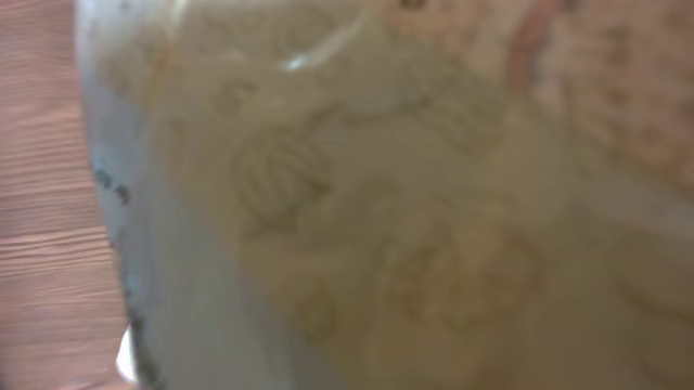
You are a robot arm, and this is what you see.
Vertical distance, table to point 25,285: 0.0 centimeters.
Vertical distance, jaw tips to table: 25.6 centimeters.
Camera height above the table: 34.6 centimeters.
